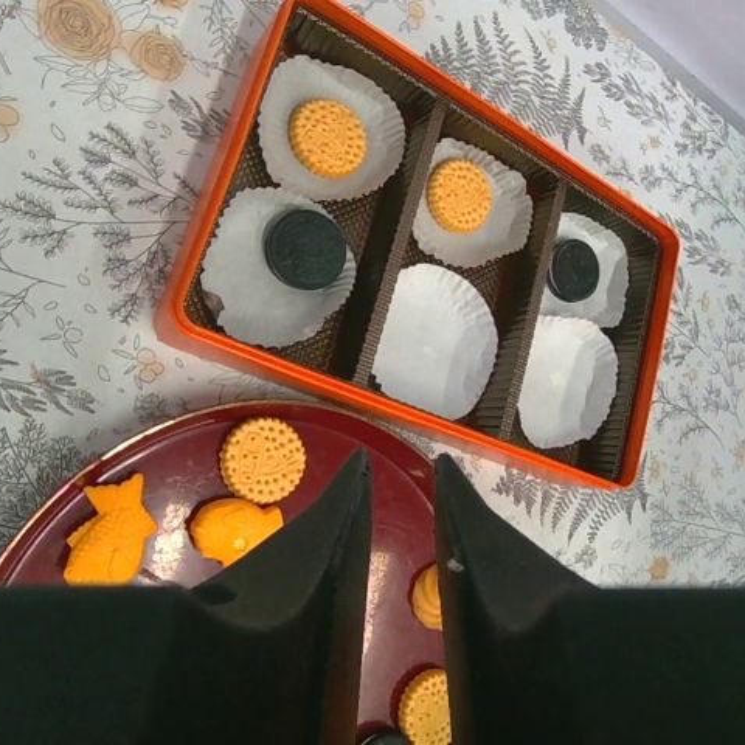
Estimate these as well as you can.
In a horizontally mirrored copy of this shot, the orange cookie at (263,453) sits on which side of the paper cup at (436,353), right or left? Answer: Right
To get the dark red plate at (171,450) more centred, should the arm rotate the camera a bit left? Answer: Yes
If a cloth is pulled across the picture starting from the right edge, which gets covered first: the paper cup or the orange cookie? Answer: The paper cup
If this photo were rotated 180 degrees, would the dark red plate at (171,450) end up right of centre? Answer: Yes
